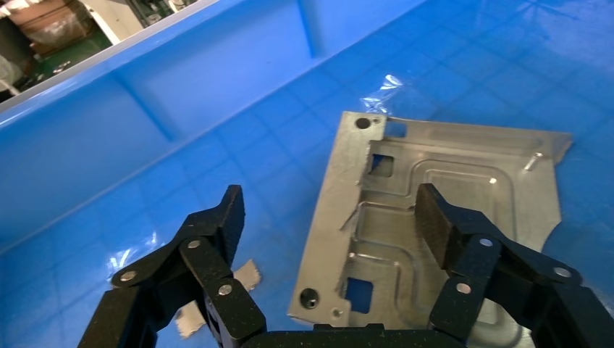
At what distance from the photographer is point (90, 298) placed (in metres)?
0.239

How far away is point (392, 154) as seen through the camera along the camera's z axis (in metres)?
0.226

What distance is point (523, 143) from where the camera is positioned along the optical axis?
21.5 cm
